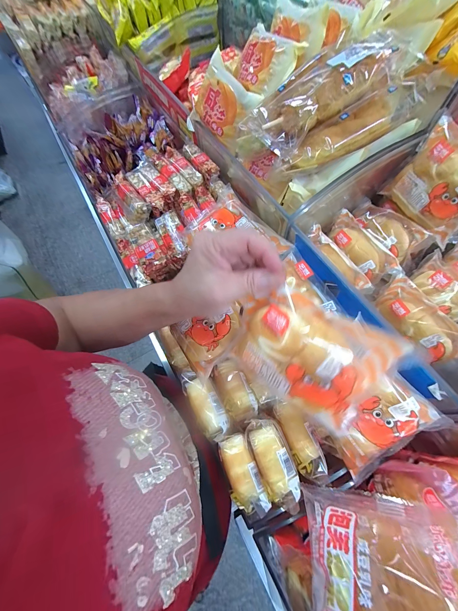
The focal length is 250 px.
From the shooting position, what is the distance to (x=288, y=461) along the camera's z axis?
0.28 metres

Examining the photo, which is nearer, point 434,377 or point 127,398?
point 127,398

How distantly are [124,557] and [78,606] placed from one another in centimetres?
2.9

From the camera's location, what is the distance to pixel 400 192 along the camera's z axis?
36.5 cm

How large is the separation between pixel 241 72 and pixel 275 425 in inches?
20.09

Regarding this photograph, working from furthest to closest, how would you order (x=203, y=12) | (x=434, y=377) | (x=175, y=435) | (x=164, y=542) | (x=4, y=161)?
(x=4, y=161)
(x=203, y=12)
(x=434, y=377)
(x=175, y=435)
(x=164, y=542)

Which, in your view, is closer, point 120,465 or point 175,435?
point 120,465

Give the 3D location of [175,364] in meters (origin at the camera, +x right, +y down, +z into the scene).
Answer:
(-0.072, 0.080, 0.334)

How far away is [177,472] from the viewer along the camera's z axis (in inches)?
8.30

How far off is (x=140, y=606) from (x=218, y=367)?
0.734 ft

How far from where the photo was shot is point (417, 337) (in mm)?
334

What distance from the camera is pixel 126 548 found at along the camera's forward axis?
0.16 meters

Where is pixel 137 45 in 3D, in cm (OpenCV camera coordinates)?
(-21.7, -61.4, 58.7)

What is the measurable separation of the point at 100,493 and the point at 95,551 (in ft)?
0.10

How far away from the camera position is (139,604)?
155mm

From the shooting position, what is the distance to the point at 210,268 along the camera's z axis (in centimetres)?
20.0

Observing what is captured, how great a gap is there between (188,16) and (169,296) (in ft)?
2.44

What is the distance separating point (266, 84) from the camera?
0.36 m

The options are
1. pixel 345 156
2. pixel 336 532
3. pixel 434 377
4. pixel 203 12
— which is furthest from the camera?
pixel 203 12

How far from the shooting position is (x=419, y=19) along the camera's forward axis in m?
0.28

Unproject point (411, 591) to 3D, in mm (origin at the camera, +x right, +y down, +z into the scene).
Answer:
(91, 143, 125)

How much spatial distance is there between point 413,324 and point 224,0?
80.1 cm

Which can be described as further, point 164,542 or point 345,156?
point 345,156
